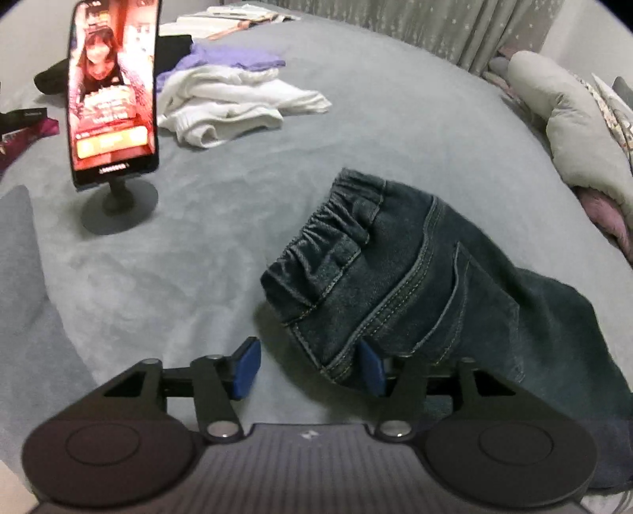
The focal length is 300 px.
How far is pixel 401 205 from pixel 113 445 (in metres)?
0.206

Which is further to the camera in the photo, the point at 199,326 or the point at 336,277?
the point at 199,326

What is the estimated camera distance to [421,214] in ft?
0.662

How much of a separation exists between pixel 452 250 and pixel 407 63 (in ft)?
2.908

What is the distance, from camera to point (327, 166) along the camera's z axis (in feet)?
0.998

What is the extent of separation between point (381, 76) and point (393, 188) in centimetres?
54.7

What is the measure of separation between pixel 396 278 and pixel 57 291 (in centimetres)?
25.9

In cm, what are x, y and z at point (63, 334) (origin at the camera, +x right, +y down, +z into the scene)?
(-18.4, 4.6, 15.7)

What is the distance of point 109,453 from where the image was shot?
43mm

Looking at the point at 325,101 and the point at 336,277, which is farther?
the point at 325,101

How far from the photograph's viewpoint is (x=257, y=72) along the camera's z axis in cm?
36.4

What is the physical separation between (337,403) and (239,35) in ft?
3.081

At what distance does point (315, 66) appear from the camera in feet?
1.709

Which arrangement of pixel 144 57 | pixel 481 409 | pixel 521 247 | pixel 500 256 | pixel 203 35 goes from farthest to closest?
pixel 203 35
pixel 521 247
pixel 500 256
pixel 144 57
pixel 481 409

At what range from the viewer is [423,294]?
180mm

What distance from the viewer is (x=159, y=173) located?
0.261 metres

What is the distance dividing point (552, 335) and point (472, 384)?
0.232 m

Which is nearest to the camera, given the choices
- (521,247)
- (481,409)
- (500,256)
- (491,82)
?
(481,409)

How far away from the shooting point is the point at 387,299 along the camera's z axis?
0.564 ft

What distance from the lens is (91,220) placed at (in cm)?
21.5

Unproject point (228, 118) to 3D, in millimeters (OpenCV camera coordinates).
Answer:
(-93, -176, 291)

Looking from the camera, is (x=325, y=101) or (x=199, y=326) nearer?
(x=199, y=326)

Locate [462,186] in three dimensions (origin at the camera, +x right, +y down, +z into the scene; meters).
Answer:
(0.208, -0.119, 0.351)
